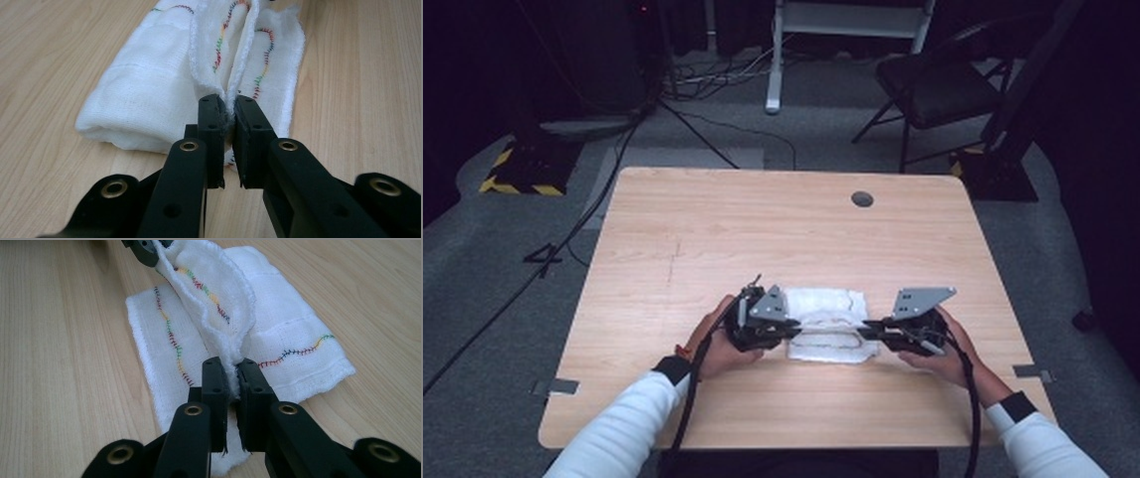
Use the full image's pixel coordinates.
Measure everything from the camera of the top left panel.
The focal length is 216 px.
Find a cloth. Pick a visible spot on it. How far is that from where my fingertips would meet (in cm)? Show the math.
Where the fingertips would meet: at (229, 122), depth ≈ 11.2 cm
Cloth: at (149, 89), depth ≈ 13.9 cm
Ahead = object depth - fingertip depth = 13.9 - 11.2 = 2.7 cm
Right of the fingertips ≈ -4.9 cm
Down from the fingertips ≈ -2.1 cm
Total distance = sqrt(ahead^2 + right^2 + down^2) = sqrt(2.7^2 + (-4.9)^2 + (-2.1)^2) = 6.0 cm
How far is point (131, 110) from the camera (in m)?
0.13
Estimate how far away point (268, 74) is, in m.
0.17
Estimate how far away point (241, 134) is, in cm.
8.6
